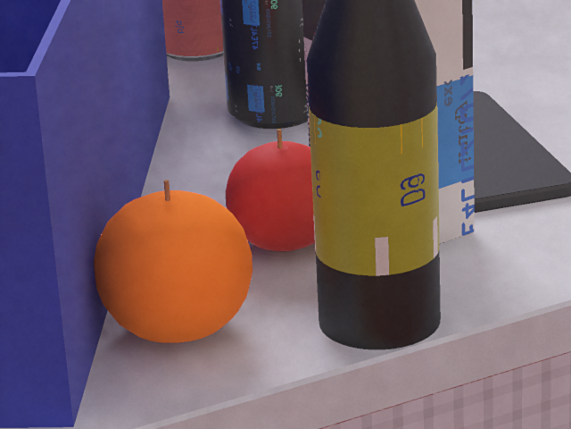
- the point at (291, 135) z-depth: 117.1 centimetres
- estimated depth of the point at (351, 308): 92.2 centimetres
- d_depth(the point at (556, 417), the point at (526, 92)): 89.5 centimetres
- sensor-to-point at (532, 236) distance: 103.1 centimetres
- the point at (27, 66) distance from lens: 122.9 centimetres
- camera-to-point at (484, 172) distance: 108.8 centimetres
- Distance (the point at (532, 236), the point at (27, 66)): 37.1 centimetres
